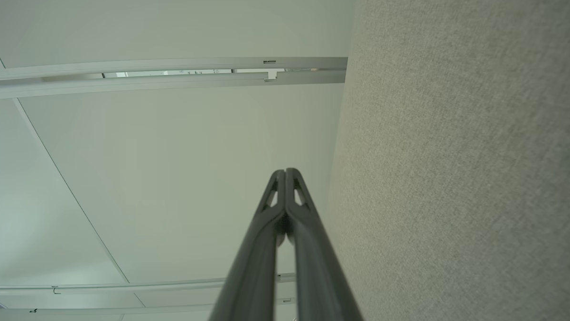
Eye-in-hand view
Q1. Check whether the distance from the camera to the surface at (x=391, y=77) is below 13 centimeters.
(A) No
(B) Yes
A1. A

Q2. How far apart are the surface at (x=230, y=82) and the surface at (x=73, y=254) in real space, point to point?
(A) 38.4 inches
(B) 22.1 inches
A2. A

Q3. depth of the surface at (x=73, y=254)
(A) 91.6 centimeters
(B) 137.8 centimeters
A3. A

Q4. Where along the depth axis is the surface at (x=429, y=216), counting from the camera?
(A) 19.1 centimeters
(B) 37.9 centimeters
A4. A

